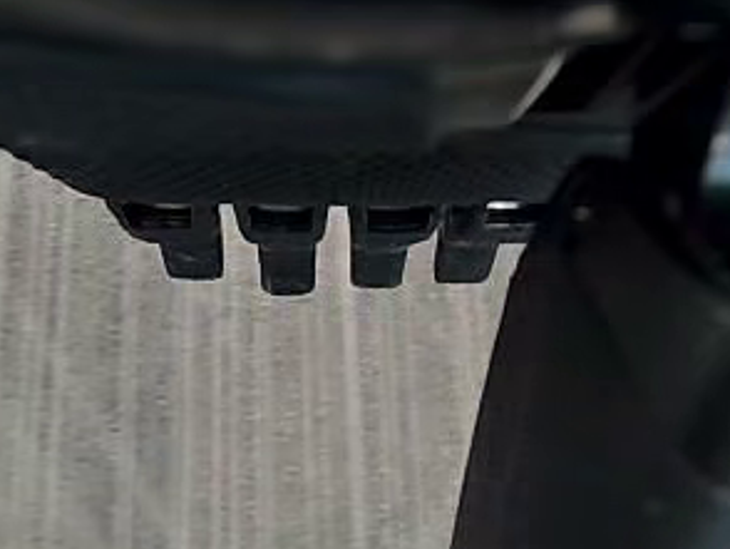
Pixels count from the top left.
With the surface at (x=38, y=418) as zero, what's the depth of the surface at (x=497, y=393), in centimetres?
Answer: -51.2
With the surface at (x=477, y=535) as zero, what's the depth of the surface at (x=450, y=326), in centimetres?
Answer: 66.4
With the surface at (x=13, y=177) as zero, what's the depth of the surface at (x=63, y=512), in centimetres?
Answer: -10.6
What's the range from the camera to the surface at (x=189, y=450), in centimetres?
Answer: 60.3
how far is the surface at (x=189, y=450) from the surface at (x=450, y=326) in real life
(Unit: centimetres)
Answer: 28.0
